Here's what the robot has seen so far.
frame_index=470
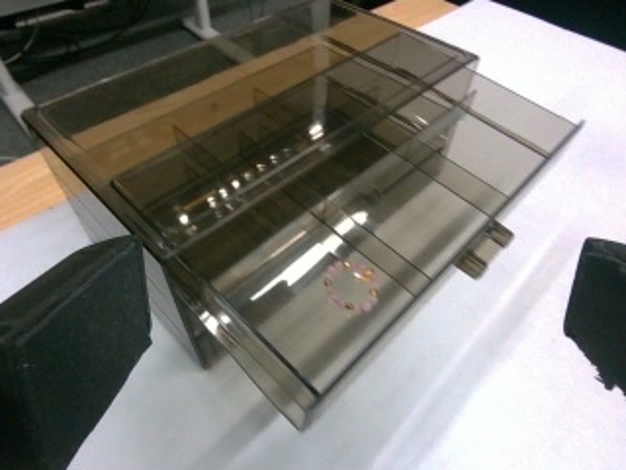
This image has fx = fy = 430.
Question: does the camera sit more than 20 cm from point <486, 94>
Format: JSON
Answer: {"estimate": true}

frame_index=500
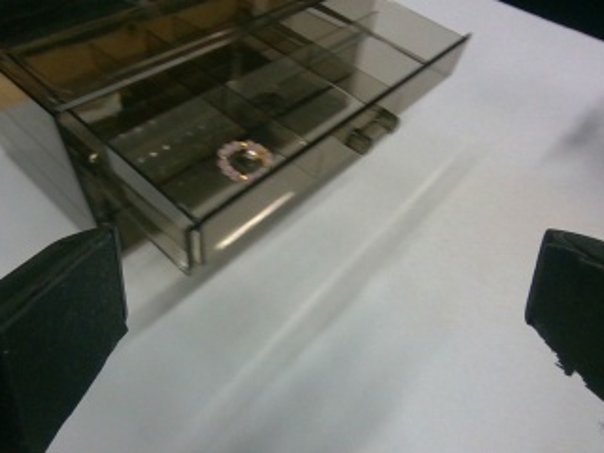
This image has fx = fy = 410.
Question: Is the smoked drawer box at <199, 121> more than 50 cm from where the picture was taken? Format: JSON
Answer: {"estimate": false}

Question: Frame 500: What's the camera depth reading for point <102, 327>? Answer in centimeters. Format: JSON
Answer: {"estimate_cm": 7.7}

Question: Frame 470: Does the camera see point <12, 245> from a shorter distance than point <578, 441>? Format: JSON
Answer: {"estimate": false}

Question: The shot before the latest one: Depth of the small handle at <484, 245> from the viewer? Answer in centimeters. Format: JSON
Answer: {"estimate_cm": 19.7}

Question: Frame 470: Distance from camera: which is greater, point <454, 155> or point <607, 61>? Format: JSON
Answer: {"estimate": "point <607, 61>"}

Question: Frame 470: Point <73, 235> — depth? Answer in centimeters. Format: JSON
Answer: {"estimate_cm": 29.4}

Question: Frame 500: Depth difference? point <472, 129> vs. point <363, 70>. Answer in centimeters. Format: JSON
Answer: {"estimate_cm": 4.9}

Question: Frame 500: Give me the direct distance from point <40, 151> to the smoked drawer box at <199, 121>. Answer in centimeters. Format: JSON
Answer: {"estimate_cm": 8.0}

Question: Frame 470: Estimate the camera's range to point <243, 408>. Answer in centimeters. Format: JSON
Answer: {"estimate_cm": 22.6}

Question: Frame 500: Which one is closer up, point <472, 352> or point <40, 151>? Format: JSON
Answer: {"estimate": "point <40, 151>"}

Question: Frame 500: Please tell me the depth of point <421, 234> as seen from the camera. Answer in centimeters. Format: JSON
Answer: {"estimate_cm": 27.8}

